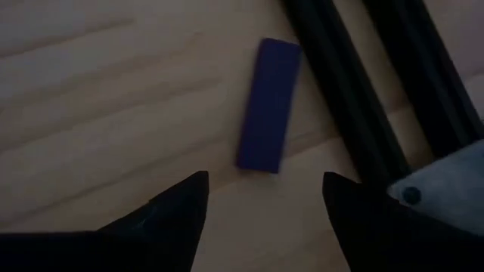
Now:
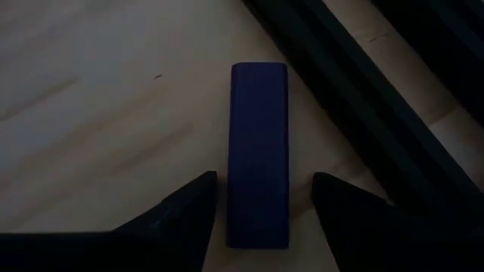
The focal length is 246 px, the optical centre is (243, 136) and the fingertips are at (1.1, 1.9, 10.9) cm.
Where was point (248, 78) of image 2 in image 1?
[271, 54]
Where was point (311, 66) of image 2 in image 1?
[318, 53]
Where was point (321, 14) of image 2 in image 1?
[333, 16]
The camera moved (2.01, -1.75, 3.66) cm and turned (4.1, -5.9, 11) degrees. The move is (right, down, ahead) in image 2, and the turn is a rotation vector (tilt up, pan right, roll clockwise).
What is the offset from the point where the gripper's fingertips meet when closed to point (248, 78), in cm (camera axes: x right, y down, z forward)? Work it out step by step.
Match in image 1: (271, 54)
Lens distortion: small
Corrected for the turn = (271, 54) rotated by (-4.1, 5.9, -11) degrees = (282, 66)
Disparity in x = 282 - 248 = 34 px
Pixels from centre = 282 - 243 = 39 px
Depth = (focal length * move right - pixels from centre * move ahead) / disparity = (246 * 2.01 - 39 * 3.66) / 34 = (494.46 - 142.74) / 34 = 351.72 / 34 = 10.3 cm
Right of the camera = (x - centre x) * depth / focal length = (248 - 243) * 10.3 / 246 = 0.2 cm
Down from the camera = (y - centre y) * depth / focal length = (78 - 136) * 10.3 / 246 = -2.4 cm
From the fingertips = (right, down, depth) - fingertips = (0.2, -2.4, 10.3) - (1.1, 1.9, 10.9) = (-0.9, -4.3, -0.6) cm
Between the fingers? no
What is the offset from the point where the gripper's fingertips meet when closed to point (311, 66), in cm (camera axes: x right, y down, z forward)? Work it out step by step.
Match in image 1: (318, 53)
Lens distortion: small
Corrected for the turn = (318, 53) rotated by (-4.1, 5.9, -11) degrees = (328, 54)
Disparity in x = 328 - 311 = 17 px
Pixels from centre = 328 - 243 = 85 px
Depth = (focal length * move right - pixels from centre * move ahead) / disparity = (246 * 2.01 - 85 * 3.66) / 17 = (494.46 - 311.1) / 17 = 183.36 / 17 = 10.8 cm
Right of the camera = (x - centre x) * depth / focal length = (311 - 243) * 10.8 / 246 = 3.0 cm
Down from the camera = (y - centre y) * depth / focal length = (66 - 136) * 10.8 / 246 = -3.1 cm
From the fingertips = (right, down, depth) - fingertips = (3.0, -3.1, 10.8) - (1.1, 1.9, 10.9) = (1.9, -5.0, -0.1) cm
Between the fingers? no
